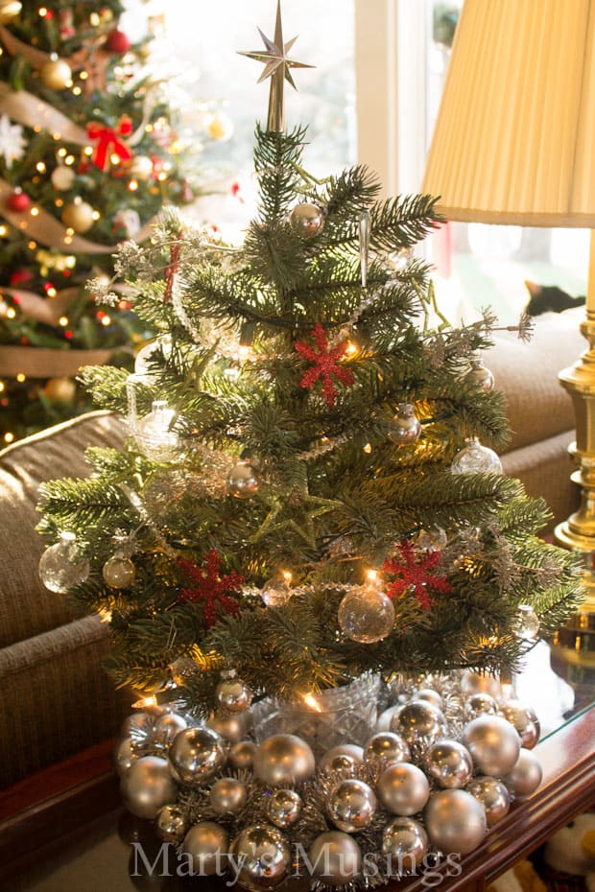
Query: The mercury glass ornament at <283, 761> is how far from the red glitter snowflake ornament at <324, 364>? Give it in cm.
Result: ~33.1cm.
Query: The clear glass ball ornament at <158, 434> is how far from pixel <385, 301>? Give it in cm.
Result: ~22.1cm.
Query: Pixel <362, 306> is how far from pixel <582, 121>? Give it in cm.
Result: ~32.0cm.
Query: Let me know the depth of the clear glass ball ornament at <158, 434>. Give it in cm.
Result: ~127.3cm.
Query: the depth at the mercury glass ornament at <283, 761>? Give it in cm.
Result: ~125.3cm.
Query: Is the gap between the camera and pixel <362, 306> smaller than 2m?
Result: Yep.
